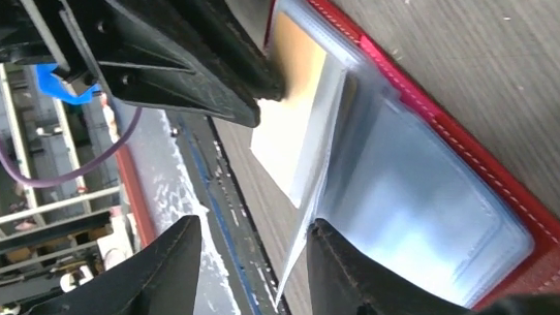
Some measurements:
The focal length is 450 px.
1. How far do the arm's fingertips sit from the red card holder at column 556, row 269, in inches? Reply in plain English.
The straight-line distance between the gripper tips and the red card holder at column 556, row 269 is 3.4in.
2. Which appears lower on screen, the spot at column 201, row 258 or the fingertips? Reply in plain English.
The spot at column 201, row 258 is lower in the frame.
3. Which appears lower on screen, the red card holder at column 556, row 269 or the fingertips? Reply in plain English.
The red card holder at column 556, row 269 is lower in the picture.
